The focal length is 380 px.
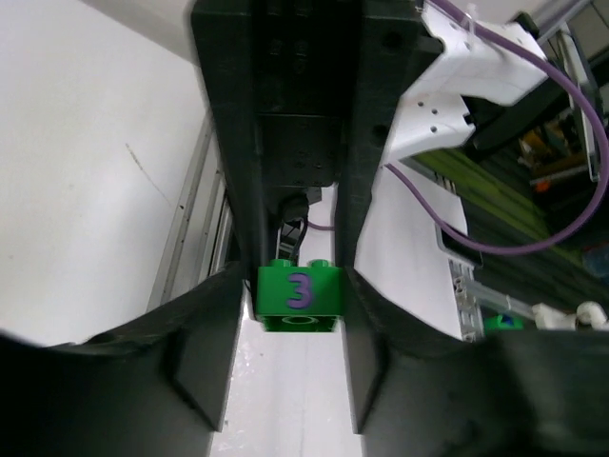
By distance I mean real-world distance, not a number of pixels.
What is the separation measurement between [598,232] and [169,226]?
4.39 metres

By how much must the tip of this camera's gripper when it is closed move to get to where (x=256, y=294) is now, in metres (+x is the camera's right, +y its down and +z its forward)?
(-0.014, 0.010, 0.007)

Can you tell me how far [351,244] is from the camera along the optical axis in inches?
6.20

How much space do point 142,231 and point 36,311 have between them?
0.14 metres

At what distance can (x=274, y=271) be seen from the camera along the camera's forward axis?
0.15 m

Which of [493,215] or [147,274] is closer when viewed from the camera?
[147,274]

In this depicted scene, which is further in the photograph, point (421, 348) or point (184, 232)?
point (184, 232)

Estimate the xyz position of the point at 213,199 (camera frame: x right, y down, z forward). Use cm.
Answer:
(-13.1, -4.7, 53.9)

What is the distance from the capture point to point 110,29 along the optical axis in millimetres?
554

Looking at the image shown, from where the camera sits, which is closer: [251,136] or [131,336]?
[131,336]

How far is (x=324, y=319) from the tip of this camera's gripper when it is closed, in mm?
25

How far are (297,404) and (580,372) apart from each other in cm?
48.0

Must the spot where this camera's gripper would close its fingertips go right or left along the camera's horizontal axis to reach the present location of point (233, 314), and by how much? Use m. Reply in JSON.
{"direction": "left", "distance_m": 0.019}

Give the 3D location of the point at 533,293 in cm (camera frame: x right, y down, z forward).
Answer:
(187.4, 50.6, 303.3)

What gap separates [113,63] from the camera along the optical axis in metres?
0.53

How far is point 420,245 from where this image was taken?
768mm

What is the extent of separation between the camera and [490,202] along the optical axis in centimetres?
332.2

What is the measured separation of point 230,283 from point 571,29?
796 mm

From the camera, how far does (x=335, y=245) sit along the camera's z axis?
0.16 m

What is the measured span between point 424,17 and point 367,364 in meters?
0.29

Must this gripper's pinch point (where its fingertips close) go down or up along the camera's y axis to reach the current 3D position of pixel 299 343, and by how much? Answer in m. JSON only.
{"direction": "down", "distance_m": 0.134}

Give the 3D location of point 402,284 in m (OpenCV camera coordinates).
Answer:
(0.178, 0.095, 0.682)

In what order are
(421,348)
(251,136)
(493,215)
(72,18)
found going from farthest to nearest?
(493,215)
(72,18)
(251,136)
(421,348)

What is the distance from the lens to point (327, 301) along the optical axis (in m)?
0.14

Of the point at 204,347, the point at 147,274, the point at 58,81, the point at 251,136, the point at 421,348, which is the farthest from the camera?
the point at 58,81

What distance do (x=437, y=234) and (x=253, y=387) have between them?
0.55 meters

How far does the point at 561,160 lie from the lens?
13.505 ft
